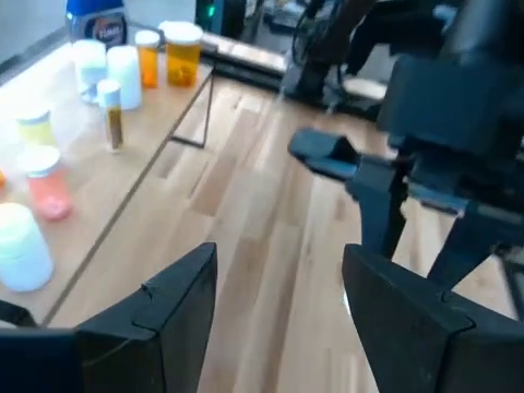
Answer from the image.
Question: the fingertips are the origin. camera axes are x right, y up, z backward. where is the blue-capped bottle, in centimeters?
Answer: -20.6, 21.7, -29.7

